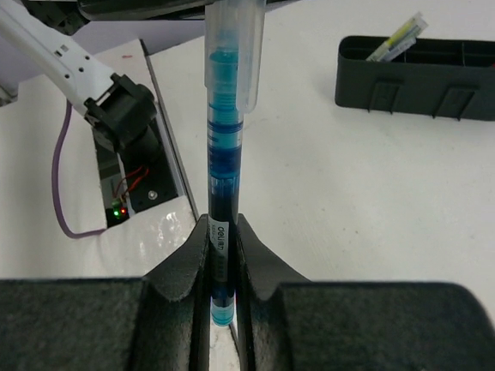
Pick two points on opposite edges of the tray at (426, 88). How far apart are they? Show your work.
True span ≈ 10.5 cm
Edges: (414, 113), (417, 39)
Span in the image = √((417 - 414)² + (113 - 39)²) = 74 px
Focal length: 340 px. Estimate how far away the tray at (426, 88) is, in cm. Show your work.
Distance = focal length · true span / span in the image = 340 · 10.5 / 74 = 48.2 cm
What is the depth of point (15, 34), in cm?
37.0
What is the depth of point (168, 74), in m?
0.65
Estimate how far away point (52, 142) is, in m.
0.60
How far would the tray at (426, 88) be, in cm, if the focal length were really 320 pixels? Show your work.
Distance = focal length · true span / span in the image = 320 · 10.5 / 74 = 45.4 cm
